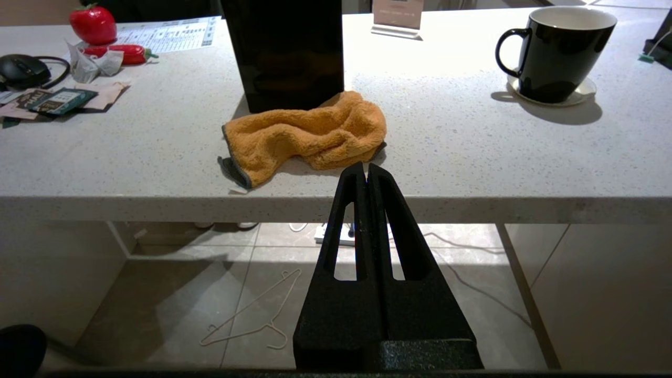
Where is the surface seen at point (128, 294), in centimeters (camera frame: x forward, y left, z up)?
(118.9, 74.4, -35.9)

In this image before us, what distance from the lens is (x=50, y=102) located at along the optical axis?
480 mm

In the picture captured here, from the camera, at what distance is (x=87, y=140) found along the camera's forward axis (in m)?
0.422

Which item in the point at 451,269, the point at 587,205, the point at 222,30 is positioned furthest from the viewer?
the point at 451,269

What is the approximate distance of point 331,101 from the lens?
0.416 meters

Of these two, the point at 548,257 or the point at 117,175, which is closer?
the point at 117,175

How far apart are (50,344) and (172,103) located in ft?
2.387

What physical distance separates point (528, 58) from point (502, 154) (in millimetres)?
148

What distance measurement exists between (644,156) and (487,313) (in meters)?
0.875

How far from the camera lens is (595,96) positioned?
1.485 ft

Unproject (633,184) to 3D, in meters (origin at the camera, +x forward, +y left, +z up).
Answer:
(0.330, -0.290, 0.008)

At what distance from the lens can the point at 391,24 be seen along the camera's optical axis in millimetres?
682

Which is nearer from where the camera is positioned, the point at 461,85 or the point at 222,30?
the point at 461,85

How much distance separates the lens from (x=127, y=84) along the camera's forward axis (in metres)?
0.543

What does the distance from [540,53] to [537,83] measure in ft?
0.127

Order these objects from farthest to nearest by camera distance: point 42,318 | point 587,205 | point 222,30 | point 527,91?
point 42,318, point 222,30, point 527,91, point 587,205

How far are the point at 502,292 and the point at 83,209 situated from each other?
3.905ft

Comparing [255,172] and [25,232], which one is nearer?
[255,172]

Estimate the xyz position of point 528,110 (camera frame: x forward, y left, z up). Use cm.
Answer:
(43.6, -24.5, 10.7)

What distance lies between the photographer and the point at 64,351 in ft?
2.732

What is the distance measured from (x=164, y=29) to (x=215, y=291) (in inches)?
32.96

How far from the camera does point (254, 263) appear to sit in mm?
1262

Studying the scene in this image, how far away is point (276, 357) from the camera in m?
1.026
